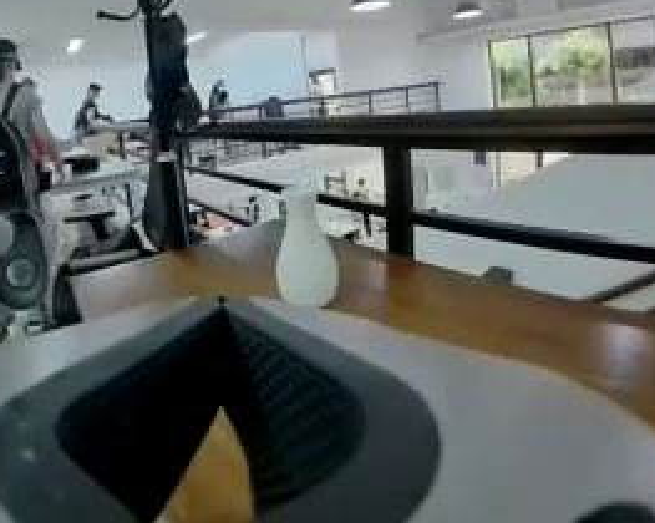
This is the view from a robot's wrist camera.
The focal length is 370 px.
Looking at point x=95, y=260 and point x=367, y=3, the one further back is point x=367, y=3.
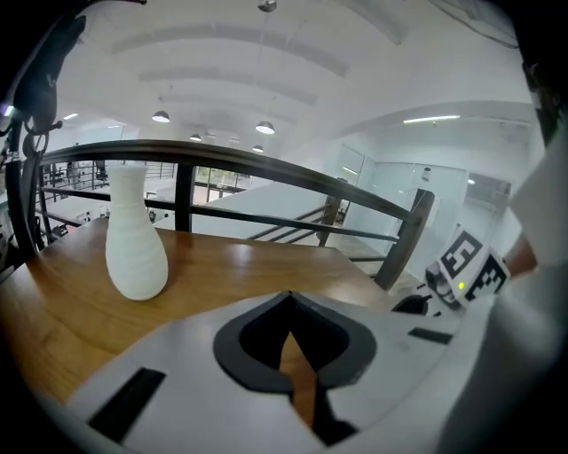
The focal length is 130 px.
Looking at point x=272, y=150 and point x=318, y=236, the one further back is point x=272, y=150.
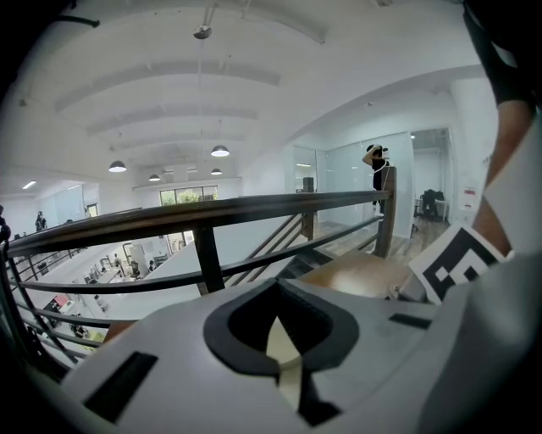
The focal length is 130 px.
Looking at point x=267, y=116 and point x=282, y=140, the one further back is point x=267, y=116.
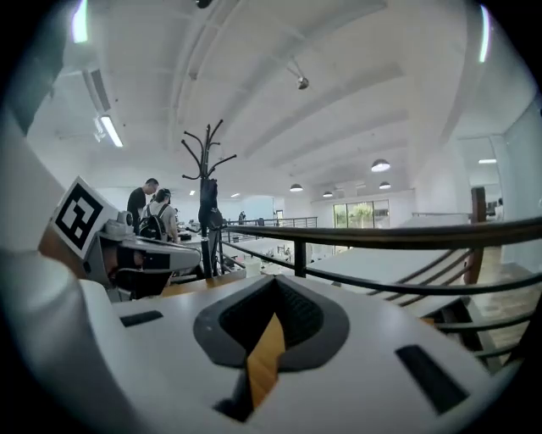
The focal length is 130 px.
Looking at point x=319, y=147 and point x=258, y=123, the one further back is point x=319, y=147.
